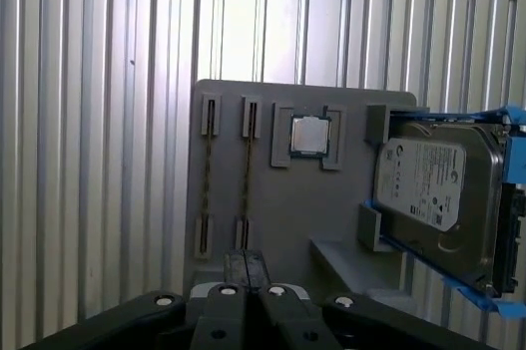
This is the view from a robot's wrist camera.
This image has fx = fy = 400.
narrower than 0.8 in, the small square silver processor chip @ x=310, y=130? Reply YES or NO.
NO
